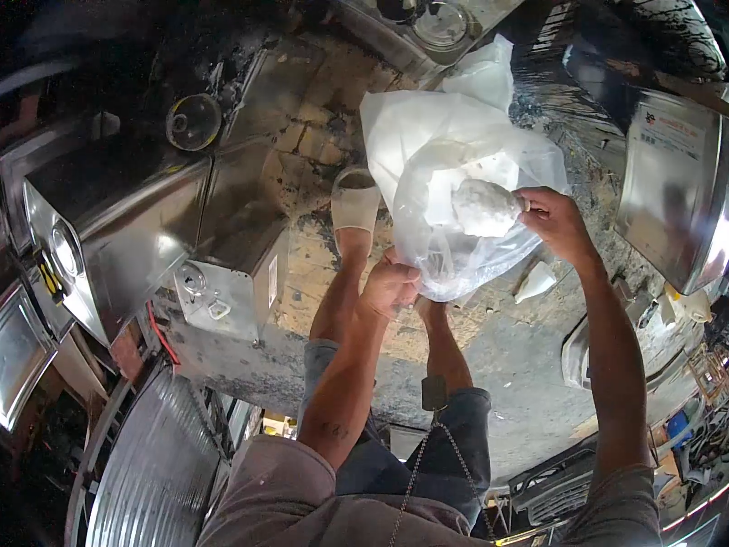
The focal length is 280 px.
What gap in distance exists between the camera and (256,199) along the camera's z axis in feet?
2.383

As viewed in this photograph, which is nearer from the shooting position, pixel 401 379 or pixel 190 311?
pixel 190 311

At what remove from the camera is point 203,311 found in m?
0.636

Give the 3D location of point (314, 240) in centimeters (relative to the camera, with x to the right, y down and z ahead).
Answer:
(-15.2, -9.9, 83.2)

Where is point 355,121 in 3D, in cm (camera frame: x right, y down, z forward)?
(-2.7, -37.1, 61.7)

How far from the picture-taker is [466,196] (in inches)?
13.86

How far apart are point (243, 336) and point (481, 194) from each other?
25.47 inches

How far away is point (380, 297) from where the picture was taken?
0.393 m

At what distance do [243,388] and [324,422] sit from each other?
127.3 cm

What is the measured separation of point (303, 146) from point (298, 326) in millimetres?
642

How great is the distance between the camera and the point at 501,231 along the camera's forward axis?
0.345m

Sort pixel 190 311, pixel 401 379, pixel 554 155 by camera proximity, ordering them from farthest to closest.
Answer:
pixel 401 379 → pixel 190 311 → pixel 554 155

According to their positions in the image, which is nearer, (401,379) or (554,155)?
(554,155)

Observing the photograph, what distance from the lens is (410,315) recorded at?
38.08 inches

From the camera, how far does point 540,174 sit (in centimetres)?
41.7

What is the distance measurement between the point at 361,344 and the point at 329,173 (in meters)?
0.503

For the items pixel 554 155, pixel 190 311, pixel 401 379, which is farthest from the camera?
pixel 401 379

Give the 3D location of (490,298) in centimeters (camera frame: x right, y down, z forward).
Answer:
(42.9, 8.5, 88.7)

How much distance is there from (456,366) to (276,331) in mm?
718

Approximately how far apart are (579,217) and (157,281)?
1438mm

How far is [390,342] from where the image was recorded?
1071mm

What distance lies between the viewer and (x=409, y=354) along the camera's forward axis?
109.7cm
